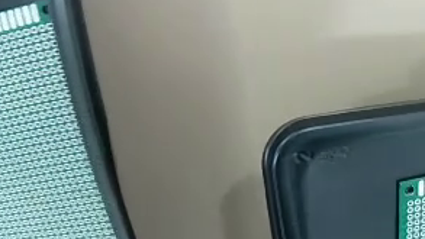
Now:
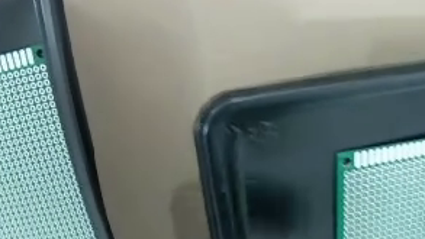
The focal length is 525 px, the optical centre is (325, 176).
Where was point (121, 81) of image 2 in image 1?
[142, 42]
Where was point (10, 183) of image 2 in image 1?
[13, 158]
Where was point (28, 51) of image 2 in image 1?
[32, 7]
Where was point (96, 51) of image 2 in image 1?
[113, 6]
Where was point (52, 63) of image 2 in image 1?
[60, 18]
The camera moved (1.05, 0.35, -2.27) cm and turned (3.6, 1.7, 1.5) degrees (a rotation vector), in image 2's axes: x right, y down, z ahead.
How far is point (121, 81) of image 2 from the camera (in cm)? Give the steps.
Match in image 1: (142, 42)
Lens distortion: too large to triangulate
Depth ≈ 15.5 cm
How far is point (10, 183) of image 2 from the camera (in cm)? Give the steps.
Match in image 1: (13, 158)
Lens distortion: too large to triangulate
Depth ≈ 16.1 cm
